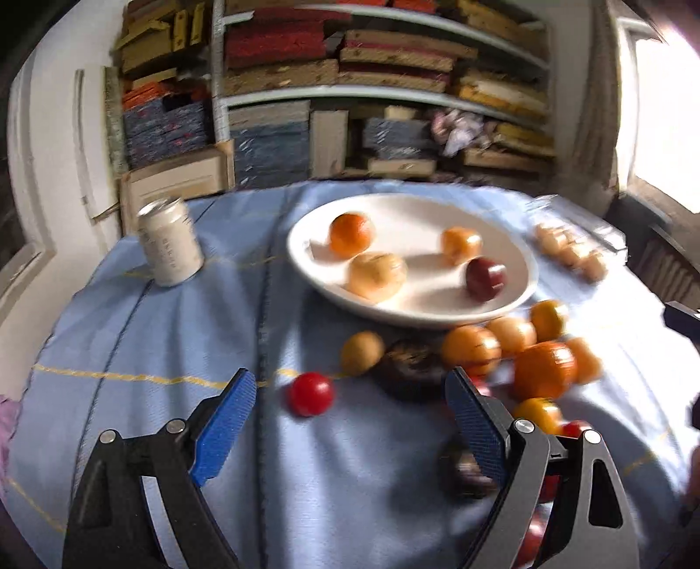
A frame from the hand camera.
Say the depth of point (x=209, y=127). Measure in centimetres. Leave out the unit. 101.5
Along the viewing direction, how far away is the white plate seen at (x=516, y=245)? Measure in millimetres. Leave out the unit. 267
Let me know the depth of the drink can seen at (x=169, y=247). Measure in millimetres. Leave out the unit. 230
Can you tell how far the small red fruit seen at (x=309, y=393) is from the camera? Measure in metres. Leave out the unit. 0.145
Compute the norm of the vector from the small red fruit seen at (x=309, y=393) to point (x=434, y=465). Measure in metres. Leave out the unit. 0.084
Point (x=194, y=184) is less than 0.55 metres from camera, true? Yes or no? no
